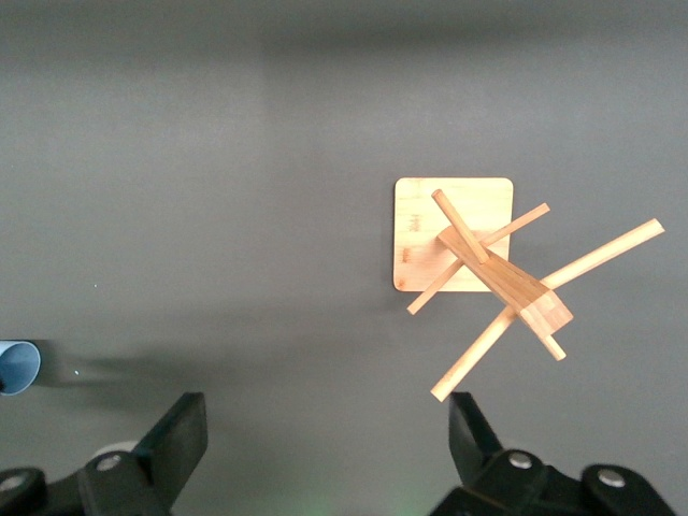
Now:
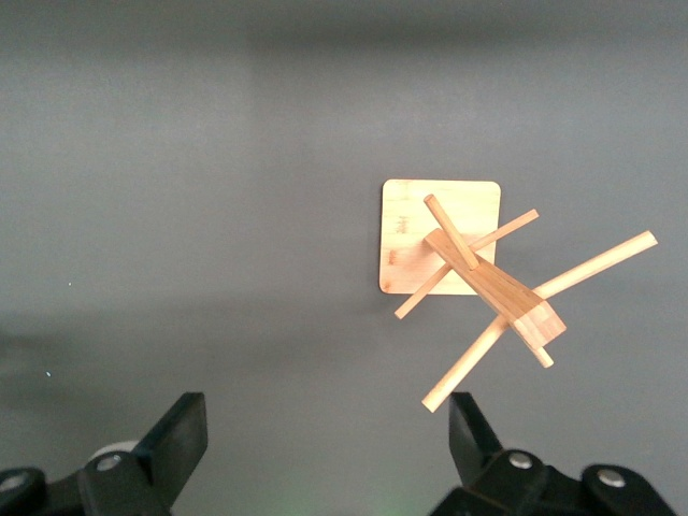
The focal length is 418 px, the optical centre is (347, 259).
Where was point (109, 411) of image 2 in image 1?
[133, 408]
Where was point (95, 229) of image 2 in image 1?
[118, 232]
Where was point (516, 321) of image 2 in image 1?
[522, 311]
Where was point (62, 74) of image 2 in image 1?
[87, 85]
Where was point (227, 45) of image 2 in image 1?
[241, 51]
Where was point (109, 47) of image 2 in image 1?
[129, 58]
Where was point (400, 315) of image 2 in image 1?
[412, 311]
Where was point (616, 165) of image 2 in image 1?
[631, 158]
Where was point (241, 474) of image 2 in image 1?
[260, 470]
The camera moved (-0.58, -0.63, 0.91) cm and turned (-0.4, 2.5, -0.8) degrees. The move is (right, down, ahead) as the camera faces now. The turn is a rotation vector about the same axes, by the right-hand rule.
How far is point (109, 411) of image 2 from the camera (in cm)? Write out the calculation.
In image 1: (133, 408)
Lens distortion: small
With the camera's turn undone = (133, 408) rotated by (0.4, -2.5, 0.8) degrees = (108, 405)
Parallax in y = 405 - 411 = -6 px, too small to triangulate
Depth by eye: about 64.7 cm
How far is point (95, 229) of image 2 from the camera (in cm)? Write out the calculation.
In image 1: (118, 232)
Lens distortion: small
With the camera's turn undone = (118, 232) rotated by (0.4, -2.5, 0.8) degrees = (94, 225)
Parallax in y = 225 - 229 = -4 px, too small to triangulate
Depth by eye: about 59.0 cm
